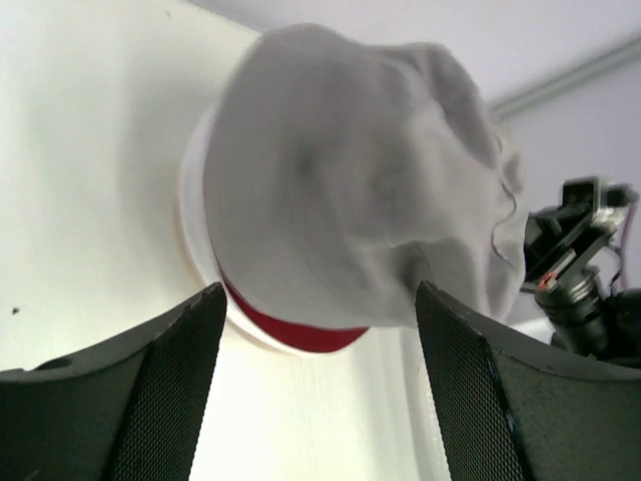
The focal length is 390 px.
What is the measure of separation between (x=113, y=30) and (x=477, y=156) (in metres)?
0.385

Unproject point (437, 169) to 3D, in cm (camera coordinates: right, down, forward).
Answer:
(5.2, -3.0, 17.1)

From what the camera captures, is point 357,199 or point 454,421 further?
point 357,199

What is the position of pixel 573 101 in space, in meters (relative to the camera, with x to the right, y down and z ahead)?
(0.501, -0.268, 0.755)

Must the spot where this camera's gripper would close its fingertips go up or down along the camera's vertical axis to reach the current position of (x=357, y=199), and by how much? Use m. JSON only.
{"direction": "up", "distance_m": 0.036}

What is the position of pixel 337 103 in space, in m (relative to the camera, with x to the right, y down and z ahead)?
(0.009, -0.066, 0.190)

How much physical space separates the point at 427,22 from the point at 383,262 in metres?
0.501

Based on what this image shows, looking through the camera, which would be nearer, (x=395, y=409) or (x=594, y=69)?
(x=395, y=409)

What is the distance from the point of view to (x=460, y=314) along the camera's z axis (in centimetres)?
10.7

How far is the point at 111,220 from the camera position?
0.351m

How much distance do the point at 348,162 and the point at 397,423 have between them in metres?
0.462

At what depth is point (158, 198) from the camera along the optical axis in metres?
0.384

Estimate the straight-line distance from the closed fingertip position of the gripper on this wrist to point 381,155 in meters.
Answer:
0.068

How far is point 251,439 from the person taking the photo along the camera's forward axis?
39.0 cm

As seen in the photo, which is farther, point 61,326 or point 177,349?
point 61,326

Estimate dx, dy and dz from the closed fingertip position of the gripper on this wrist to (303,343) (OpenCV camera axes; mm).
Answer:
(-9, 62, 153)

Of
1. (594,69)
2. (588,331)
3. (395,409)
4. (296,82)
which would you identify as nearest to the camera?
(296,82)

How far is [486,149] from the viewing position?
19.0 cm

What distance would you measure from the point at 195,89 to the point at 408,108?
1.103ft

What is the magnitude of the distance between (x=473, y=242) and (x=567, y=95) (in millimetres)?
777

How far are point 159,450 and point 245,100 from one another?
18.2 centimetres

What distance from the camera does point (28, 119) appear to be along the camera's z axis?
0.327 m

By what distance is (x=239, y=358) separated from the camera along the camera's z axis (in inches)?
15.78

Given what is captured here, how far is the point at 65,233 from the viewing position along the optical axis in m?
0.325

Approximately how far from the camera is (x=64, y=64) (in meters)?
0.355

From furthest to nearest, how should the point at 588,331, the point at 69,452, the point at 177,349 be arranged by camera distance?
1. the point at 588,331
2. the point at 177,349
3. the point at 69,452

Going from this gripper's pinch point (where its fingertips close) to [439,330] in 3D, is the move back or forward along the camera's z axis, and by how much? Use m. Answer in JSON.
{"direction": "back", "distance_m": 0.030}
